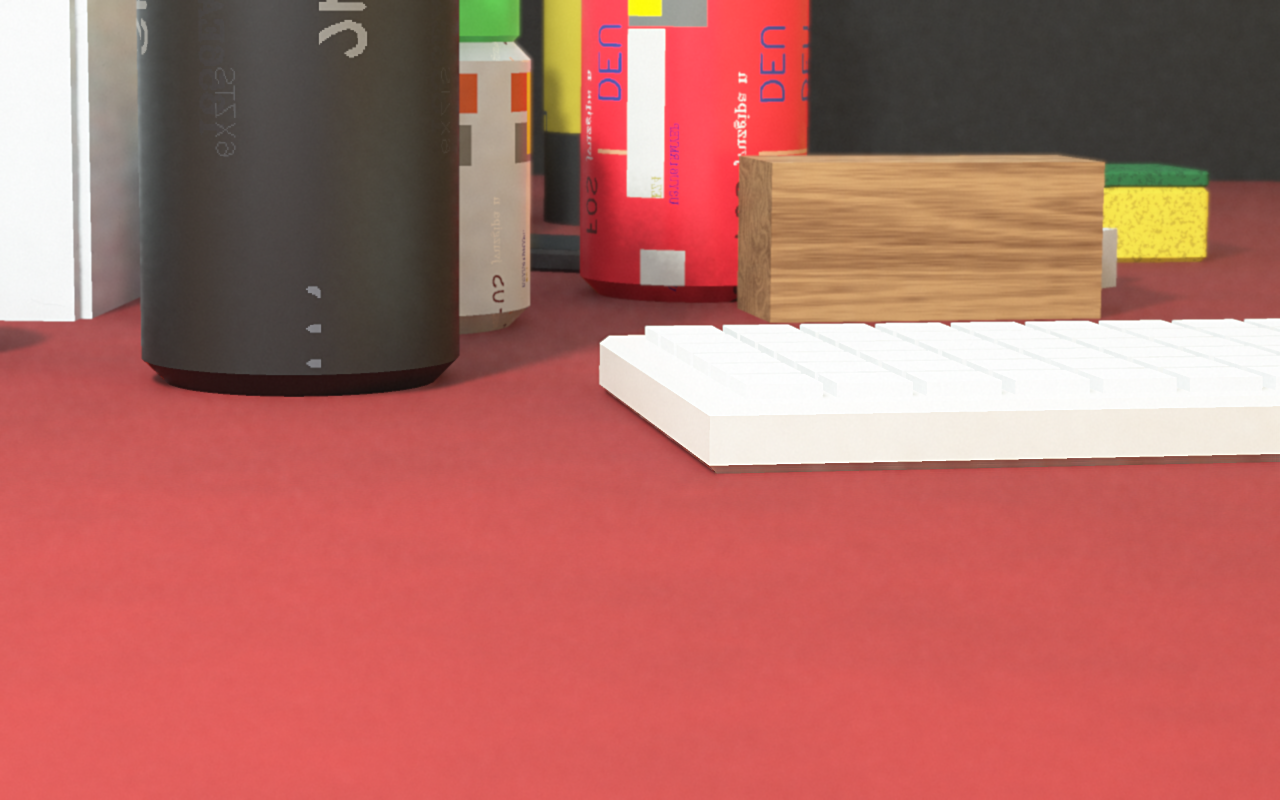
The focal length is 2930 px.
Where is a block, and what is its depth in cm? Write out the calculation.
Pixel: (920, 237)
Endpoints: (738, 239), (1102, 239)
Apparent size = 1102 − 738 = 364 px
Physical size ≈ 11.1 cm
Depth = focal length × physical size / apparent size = 2930 × 11.1 / 364 = 89.3 cm
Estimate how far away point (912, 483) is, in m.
0.578
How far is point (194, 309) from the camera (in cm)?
69.7
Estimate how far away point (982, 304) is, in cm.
88.8
